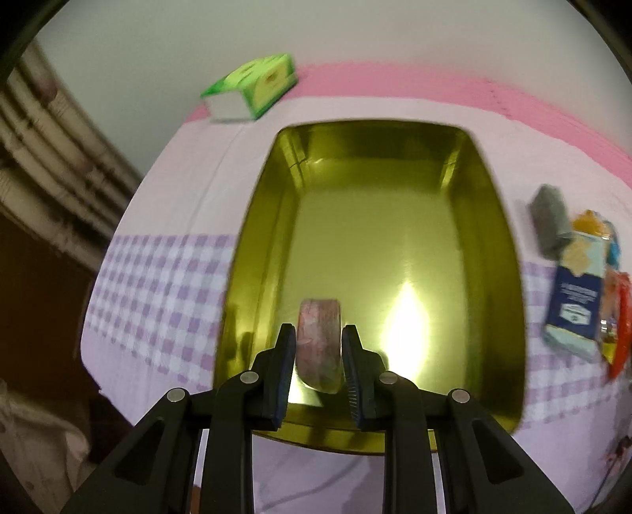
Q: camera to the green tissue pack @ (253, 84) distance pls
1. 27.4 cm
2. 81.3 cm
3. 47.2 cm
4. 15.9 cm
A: 1.
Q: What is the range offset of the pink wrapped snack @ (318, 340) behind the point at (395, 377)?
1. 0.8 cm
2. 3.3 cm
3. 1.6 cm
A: 2.
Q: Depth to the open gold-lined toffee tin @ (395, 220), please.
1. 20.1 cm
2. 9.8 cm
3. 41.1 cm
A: 1.
